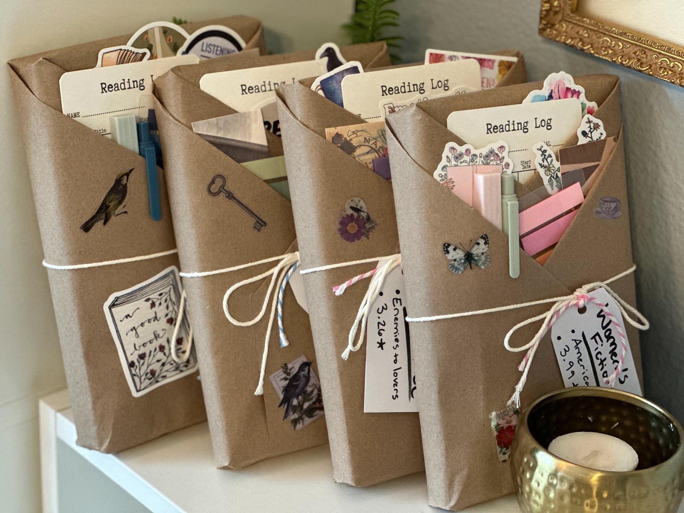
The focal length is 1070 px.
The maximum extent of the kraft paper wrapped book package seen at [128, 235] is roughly 8 in.
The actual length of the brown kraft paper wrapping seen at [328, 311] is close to 8 in.
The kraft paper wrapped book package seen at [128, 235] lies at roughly 22 in from the camera.
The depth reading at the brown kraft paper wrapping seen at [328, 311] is 20 in.
